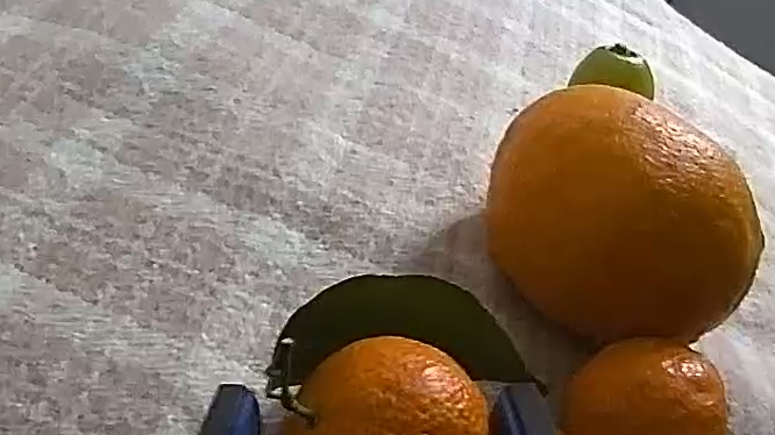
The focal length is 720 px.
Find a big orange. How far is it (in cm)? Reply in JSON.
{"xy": [620, 215], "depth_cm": 14.4}
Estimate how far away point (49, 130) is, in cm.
15.9
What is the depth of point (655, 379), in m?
0.13
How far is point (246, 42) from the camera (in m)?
0.21
